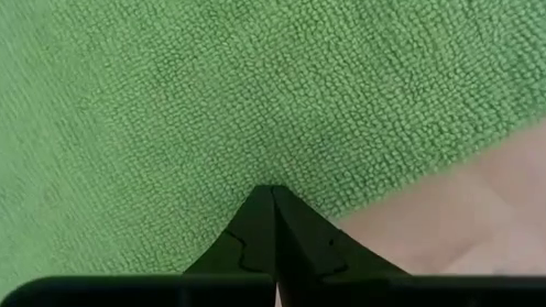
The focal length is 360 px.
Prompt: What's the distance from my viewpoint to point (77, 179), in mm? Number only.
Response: 109

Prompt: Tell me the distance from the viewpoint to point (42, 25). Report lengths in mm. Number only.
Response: 103

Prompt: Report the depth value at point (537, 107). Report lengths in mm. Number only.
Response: 99

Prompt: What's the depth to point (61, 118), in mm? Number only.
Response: 107

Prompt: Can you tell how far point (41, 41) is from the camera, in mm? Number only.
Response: 104

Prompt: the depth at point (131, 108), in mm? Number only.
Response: 106

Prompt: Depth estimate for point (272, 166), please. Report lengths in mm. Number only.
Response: 106

